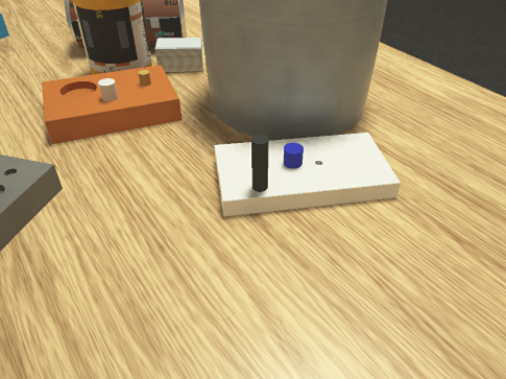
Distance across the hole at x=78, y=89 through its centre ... 0.030 m
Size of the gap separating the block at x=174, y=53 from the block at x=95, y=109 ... 0.026 m
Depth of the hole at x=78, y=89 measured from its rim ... 0.007 m
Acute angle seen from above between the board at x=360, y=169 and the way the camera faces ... 82°
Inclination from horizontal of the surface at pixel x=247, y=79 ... 88°
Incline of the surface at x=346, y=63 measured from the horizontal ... 88°
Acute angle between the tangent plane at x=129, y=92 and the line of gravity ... 90°
